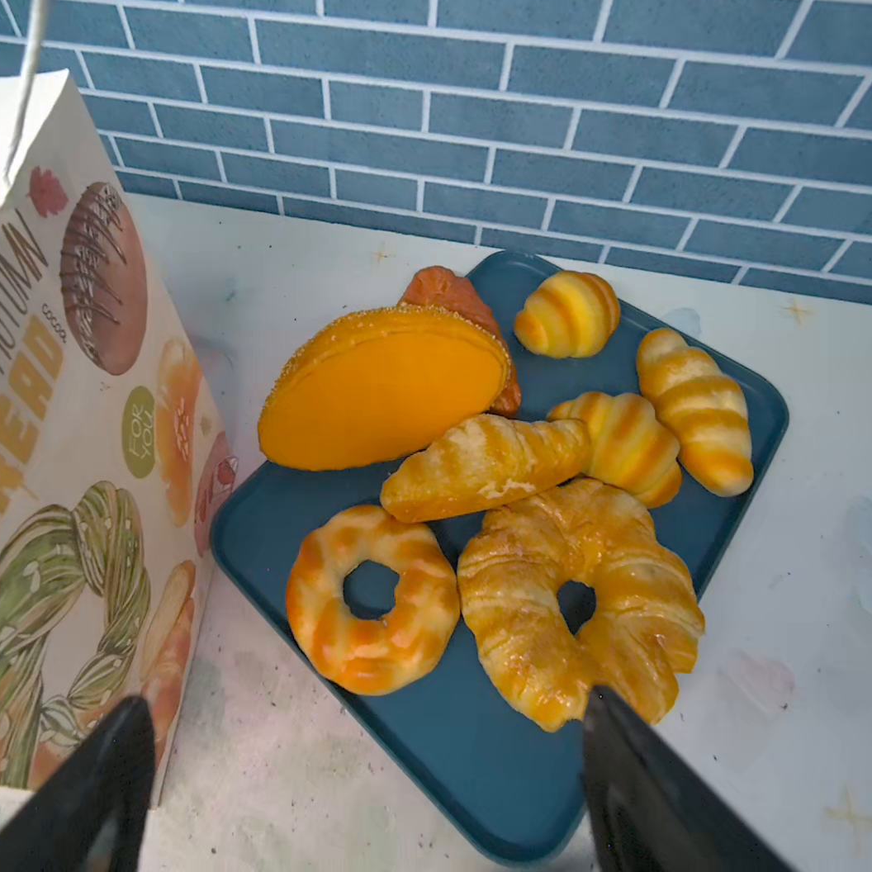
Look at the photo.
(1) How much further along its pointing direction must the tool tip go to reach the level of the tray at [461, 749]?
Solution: 13.7 cm
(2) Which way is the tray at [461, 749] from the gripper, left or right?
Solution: right
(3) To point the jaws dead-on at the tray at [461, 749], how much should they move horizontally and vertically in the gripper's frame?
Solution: right by 6.0 cm; down by 22.0 cm
